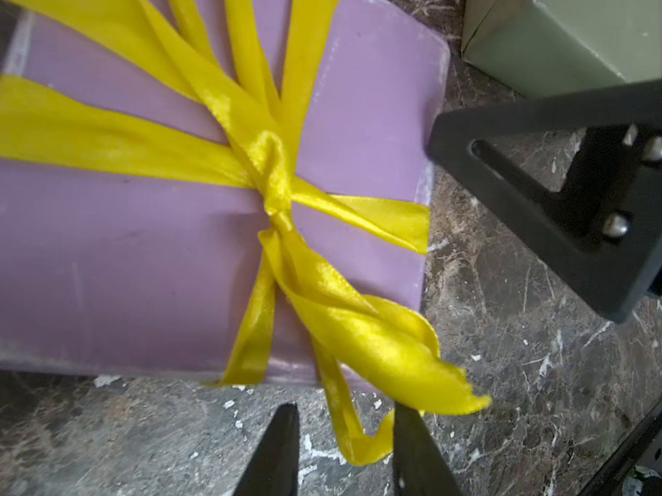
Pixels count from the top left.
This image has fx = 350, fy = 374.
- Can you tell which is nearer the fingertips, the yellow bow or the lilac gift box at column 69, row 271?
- The lilac gift box.
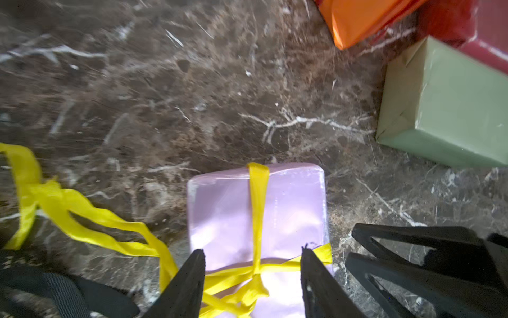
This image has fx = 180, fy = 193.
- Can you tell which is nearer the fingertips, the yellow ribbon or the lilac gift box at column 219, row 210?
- The lilac gift box.
